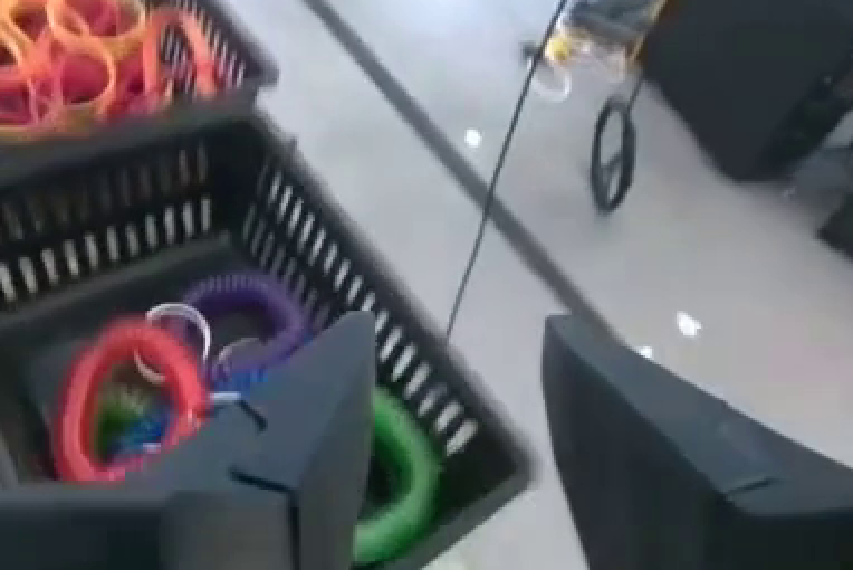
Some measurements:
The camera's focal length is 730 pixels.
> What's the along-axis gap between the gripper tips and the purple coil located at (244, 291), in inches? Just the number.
5.1
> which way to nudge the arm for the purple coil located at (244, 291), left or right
left
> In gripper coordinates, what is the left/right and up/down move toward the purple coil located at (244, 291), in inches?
2.6 left, 2.2 down
